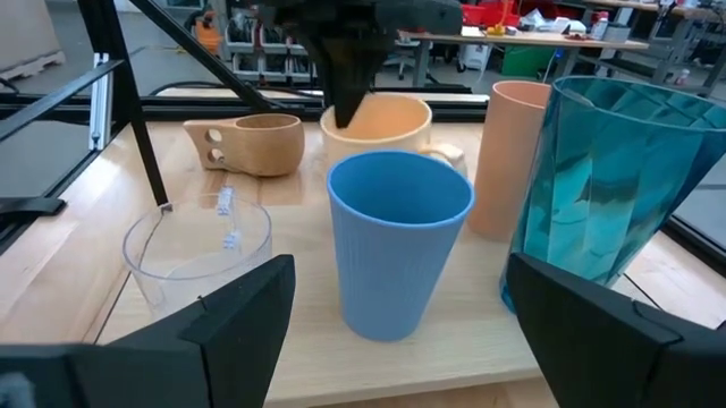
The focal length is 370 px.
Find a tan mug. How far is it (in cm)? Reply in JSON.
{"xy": [258, 147], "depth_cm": 45.7}
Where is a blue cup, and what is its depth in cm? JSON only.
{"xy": [402, 197], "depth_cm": 24.8}
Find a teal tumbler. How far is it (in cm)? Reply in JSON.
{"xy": [631, 145], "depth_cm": 17.2}
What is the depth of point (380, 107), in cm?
32.7
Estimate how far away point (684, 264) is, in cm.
40.1
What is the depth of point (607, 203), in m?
0.193
